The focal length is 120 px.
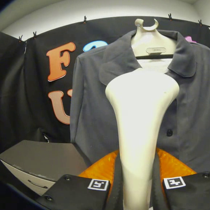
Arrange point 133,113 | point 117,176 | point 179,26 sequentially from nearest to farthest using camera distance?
point 117,176
point 133,113
point 179,26

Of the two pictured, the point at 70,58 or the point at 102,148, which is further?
the point at 70,58

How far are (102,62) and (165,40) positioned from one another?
0.586ft

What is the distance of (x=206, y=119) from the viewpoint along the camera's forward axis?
210 mm

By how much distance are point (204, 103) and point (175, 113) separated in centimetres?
9.0

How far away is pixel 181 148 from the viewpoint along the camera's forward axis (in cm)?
22.2

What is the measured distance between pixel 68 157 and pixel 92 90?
0.367 m

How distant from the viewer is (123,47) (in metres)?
0.238

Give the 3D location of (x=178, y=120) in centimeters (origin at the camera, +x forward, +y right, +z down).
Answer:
(22.4, 16.0, 4.2)

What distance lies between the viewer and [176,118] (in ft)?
0.735

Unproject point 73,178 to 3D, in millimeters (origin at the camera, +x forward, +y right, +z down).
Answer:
(73, -29, 64)

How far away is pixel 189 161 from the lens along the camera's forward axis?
21.8 cm

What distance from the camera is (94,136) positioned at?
24.8cm

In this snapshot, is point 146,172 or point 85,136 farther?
point 85,136

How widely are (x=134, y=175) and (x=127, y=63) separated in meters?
0.224

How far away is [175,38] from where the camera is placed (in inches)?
8.81

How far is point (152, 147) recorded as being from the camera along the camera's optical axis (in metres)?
0.111

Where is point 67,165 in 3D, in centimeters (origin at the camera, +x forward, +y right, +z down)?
(38.2, -16.0, 25.8)

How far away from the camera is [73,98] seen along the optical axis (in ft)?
0.839

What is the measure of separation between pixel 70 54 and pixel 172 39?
34.76 inches

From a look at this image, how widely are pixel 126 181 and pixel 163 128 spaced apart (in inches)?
6.80

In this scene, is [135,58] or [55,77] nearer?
[135,58]

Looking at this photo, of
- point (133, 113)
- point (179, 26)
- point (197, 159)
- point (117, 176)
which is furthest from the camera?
point (179, 26)
